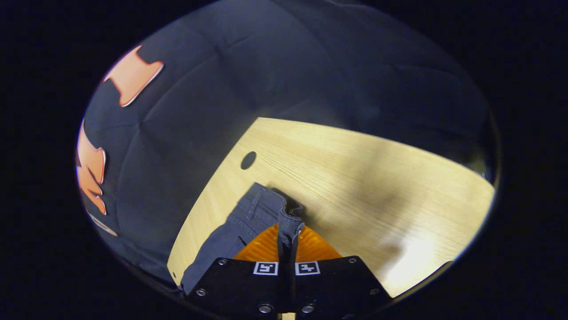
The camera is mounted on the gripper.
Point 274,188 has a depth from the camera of 260 mm.
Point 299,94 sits 441 mm from the camera.
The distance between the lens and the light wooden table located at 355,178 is 187 mm.
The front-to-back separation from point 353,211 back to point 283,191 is 84 mm.
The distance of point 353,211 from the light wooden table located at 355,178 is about 55 mm.
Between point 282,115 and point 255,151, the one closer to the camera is point 255,151.
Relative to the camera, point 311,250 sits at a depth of 89 mm.
